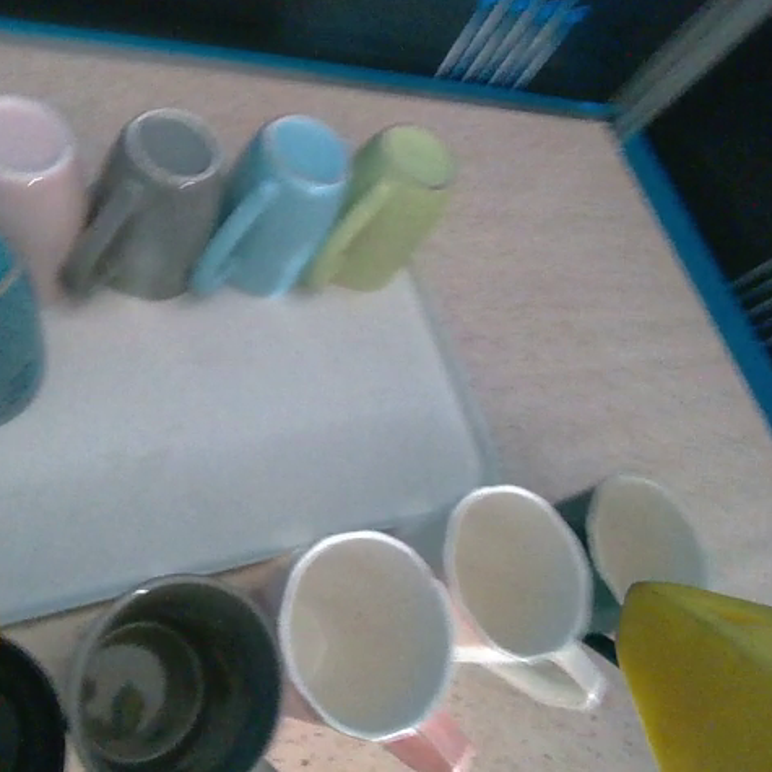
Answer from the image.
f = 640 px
Is the task mug near (403, 169) the wrong answer to 'which is more to the right in this image, the task mug near (403, 169) or the dark green mug near (631, 527)?' yes
Is the pixel column number of the dark green mug near (631, 527) higher than that of the image's centre column? yes
